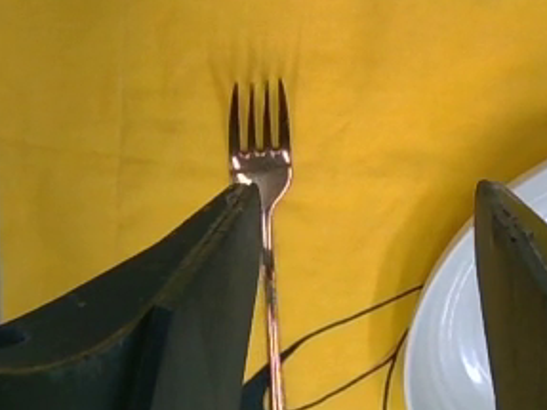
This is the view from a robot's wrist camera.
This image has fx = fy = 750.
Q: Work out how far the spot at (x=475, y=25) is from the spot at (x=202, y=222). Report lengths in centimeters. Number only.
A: 18.5
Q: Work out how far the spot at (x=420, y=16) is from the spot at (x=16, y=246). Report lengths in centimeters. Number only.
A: 17.5
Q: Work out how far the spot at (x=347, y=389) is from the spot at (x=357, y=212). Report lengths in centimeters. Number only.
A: 8.9
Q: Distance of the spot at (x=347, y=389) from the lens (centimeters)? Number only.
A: 34.5
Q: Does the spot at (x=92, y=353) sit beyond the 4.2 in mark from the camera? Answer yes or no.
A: no
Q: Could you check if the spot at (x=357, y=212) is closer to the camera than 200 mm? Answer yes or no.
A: no
